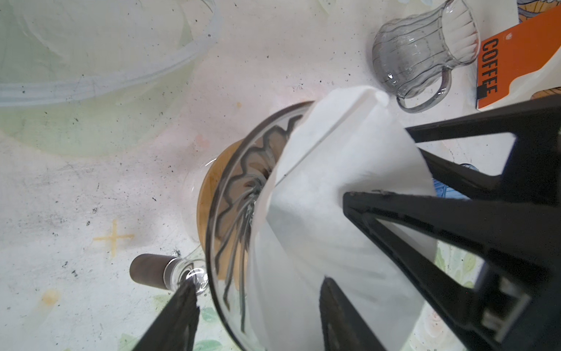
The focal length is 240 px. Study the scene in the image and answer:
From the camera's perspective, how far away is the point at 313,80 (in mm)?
322

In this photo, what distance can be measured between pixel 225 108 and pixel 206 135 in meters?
0.037

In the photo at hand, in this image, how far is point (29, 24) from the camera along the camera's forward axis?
0.189m

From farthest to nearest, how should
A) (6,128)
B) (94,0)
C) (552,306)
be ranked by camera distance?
1. (94,0)
2. (6,128)
3. (552,306)

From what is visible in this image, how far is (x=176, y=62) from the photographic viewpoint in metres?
0.245

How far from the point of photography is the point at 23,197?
193 mm

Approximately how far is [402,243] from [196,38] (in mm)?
261

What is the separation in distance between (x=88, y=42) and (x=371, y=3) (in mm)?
380

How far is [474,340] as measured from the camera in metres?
0.112

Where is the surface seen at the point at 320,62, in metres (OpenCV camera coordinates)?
(0.052, -0.144, 0.327)

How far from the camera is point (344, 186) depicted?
0.451 feet

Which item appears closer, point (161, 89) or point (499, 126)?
point (499, 126)

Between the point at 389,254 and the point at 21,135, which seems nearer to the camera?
the point at 389,254

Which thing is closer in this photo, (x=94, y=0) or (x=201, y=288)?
(x=201, y=288)

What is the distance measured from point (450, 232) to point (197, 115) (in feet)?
0.766

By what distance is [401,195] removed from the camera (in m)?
0.117

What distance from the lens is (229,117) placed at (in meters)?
0.271

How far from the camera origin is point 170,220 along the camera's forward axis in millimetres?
246

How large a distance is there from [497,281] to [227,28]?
29.4cm

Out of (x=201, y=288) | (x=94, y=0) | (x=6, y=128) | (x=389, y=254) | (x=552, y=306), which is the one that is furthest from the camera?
(x=94, y=0)

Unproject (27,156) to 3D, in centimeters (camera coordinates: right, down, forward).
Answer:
(-21.8, -1.5, 19.2)

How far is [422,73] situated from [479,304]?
301 millimetres

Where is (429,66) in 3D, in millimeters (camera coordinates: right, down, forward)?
(188, -130, 319)
